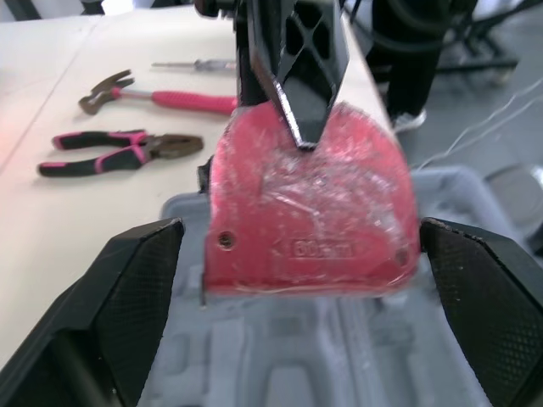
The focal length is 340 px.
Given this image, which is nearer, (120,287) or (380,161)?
(120,287)

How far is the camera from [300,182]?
0.091 m

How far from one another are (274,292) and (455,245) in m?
0.048

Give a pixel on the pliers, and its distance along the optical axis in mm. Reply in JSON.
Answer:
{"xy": [119, 151], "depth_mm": 309}

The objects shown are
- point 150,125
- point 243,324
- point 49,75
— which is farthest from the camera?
point 49,75

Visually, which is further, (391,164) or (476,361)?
(391,164)

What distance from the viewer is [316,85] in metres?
0.095

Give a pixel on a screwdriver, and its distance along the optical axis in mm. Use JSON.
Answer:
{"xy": [196, 65], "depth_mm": 414}

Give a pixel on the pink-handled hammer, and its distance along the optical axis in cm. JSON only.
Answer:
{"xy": [153, 98], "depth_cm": 36.9}

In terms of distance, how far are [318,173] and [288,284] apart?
3.1 cm

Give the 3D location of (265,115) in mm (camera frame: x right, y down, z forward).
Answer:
(-2, -25, 95)

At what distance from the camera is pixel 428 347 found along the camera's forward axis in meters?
0.194

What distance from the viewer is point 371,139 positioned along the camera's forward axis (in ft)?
0.317

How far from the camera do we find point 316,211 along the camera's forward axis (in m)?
0.090

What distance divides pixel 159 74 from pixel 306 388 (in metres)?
0.389

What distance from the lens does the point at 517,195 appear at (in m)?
0.339

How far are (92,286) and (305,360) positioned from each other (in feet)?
0.531

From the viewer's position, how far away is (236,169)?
92 mm

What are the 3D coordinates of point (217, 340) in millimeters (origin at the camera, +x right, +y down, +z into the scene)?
(-32, 84, 200)

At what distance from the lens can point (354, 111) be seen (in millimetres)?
99
